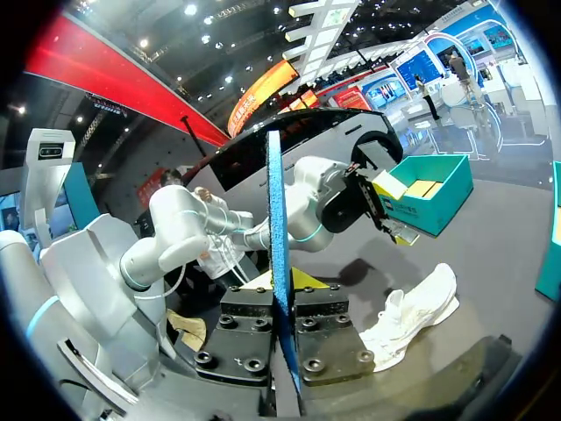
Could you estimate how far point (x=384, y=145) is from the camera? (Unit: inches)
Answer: Estimated at 106.0 inches.
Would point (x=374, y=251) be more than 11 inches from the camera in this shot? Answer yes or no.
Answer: yes
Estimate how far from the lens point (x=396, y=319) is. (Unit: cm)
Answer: It's 22.6 centimetres away.
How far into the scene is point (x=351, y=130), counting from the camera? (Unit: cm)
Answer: Roughly 259.7 centimetres.
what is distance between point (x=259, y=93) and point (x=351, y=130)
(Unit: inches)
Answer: The distance is about 175.0 inches.
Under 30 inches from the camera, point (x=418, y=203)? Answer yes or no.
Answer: yes
